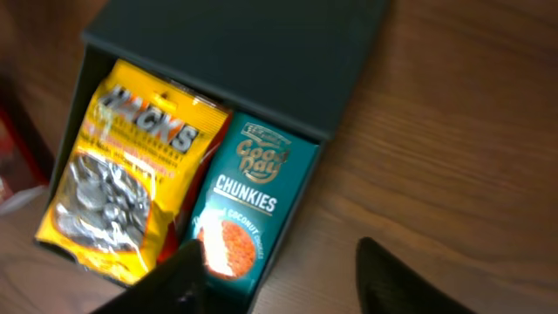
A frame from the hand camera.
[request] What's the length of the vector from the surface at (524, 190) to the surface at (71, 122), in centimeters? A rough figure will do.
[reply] About 38 centimeters.
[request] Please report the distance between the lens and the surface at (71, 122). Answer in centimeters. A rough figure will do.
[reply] About 22 centimeters.
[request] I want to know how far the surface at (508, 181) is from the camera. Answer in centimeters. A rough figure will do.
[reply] About 25 centimeters.
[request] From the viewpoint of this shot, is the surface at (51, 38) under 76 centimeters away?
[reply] Yes.
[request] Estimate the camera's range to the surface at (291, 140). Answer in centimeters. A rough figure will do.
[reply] About 23 centimeters.
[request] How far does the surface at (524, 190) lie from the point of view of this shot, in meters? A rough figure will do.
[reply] About 0.24 meters.
